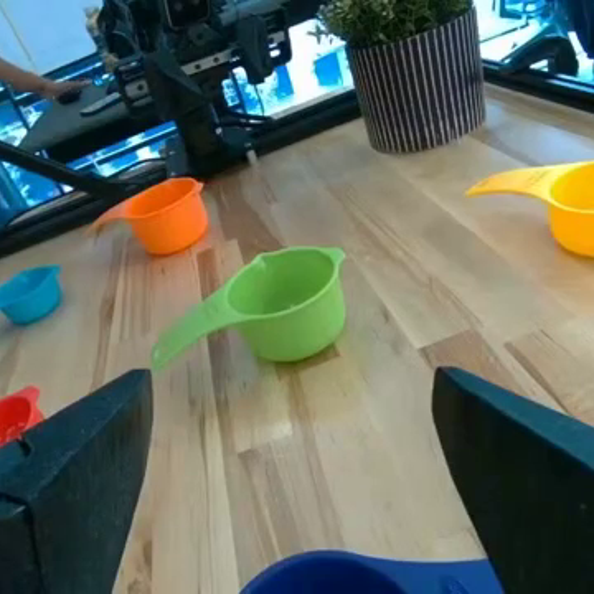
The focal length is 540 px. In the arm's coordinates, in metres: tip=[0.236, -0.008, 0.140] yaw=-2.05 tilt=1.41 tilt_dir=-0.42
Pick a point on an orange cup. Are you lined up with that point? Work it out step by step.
Orange cup: at (165, 215)
Going straight down, the gripper lands: below the picture
Gap right in the picture ≈ -0.129 m
Gap up in the picture ≈ 0.414 m
Picture right, in the arm's axes = (cos(yaw), sin(yaw)) = (cos(-2.05), sin(-2.05)) = (-0.461, -0.887)
Picture up, in the arm's axes = (-sin(yaw), cos(yaw)) = (0.887, -0.461)
Move = gap right × picture right + gap up × picture up = -0.129 × (-0.461, -0.887) + 0.414 × (0.887, -0.461) = (0.427, -0.076) m
New position = tip + move = (0.236, -0.008) + (0.427, -0.076) = (0.663, -0.084) m
Distance to move = √(0.427² + (-0.076)²) = 0.434 m
Lined up (within 0.02 m)? 0.434 ≥ 0.02, so no
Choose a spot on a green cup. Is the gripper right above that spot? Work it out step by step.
Green cup: at (297, 327)
Going straight down, the gripper lands: below the picture
Gap right in the picture ≈ -0.018 m
Gap up in the picture ≈ 0.196 m
Picture right, in the arm's axes = (cos(yaw), sin(yaw)) = (cos(-2.05), sin(-2.05)) = (-0.461, -0.887)
Picture up, in the arm's axes = (-sin(yaw), cos(yaw)) = (0.887, -0.461)
Move = gap right × picture right + gap up × picture up = -0.018 × (-0.461, -0.887) + 0.196 × (0.887, -0.461) = (0.182, -0.074) m
New position = tip + move = (0.236, -0.008) + (0.182, -0.074) = (0.418, -0.082) m
Distance to move = √(0.182² + (-0.074)²) = 0.196 m
Lined up (within 0.02 m)? 0.196 ≥ 0.02, so no
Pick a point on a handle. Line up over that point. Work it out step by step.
Handle: at (210, 315)
Going straight down, the gripper lands: below the picture
Gap right in the picture ≈ -0.073 m
Gap up in the picture ≈ 0.216 m
Picture right, in the arm's axes = (cos(yaw), sin(yaw)) = (cos(-2.05), sin(-2.05)) = (-0.461, -0.887)
Picture up, in the arm's axes = (-sin(yaw), cos(yaw)) = (0.887, -0.461)
Move = gap right × picture right + gap up × picture up = -0.073 × (-0.461, -0.887) + 0.216 × (0.887, -0.461) = (0.225, -0.035) m
New position = tip + move = (0.236, -0.008) + (0.225, -0.035) = (0.461, -0.043) m
Distance to move = √(0.225² + (-0.035)²) = 0.228 m
Lined up before moving (within 0.02 m)? 0.228 ≥ 0.02, so no
